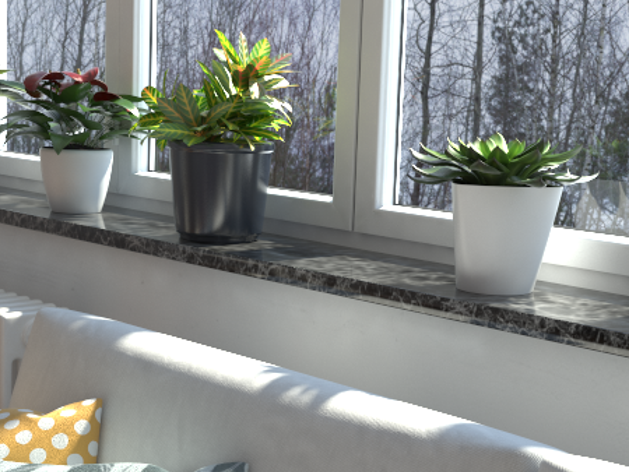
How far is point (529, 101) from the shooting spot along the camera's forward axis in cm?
200

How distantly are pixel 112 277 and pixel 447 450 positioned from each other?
1206 mm

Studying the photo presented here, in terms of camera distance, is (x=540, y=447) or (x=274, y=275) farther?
(x=274, y=275)

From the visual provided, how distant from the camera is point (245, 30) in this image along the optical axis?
2.52m

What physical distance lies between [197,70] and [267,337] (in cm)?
76

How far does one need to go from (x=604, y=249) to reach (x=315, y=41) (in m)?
0.78

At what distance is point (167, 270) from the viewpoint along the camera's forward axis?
2329 millimetres

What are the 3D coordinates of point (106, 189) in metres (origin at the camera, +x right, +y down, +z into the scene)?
(-0.44, -0.10, 2.70)

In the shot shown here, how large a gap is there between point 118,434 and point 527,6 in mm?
928

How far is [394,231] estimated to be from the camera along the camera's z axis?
2.19m

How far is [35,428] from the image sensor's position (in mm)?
1780

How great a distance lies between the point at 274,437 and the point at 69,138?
1151 millimetres

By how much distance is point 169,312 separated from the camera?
2330mm

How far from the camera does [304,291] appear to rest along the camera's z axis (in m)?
2.05

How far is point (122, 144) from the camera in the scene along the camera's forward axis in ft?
9.18

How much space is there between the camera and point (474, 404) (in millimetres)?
1785

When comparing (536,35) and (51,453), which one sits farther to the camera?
(536,35)

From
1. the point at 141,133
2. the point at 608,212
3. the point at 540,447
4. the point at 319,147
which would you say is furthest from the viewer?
the point at 141,133

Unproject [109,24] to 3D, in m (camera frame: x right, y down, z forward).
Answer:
(-0.45, -0.47, 2.81)

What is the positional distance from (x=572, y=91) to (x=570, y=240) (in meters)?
0.24

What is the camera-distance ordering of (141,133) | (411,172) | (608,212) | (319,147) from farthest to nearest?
(141,133) > (319,147) > (411,172) > (608,212)

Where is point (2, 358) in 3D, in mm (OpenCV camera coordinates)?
(-578, 228, 2351)

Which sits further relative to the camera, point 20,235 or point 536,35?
point 20,235
